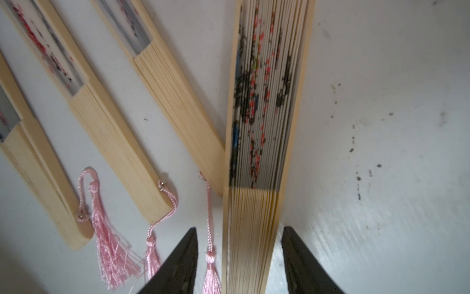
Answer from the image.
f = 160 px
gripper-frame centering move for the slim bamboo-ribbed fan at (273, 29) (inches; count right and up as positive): [0.7, 3.9]
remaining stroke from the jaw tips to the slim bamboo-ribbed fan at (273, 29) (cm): 4.1
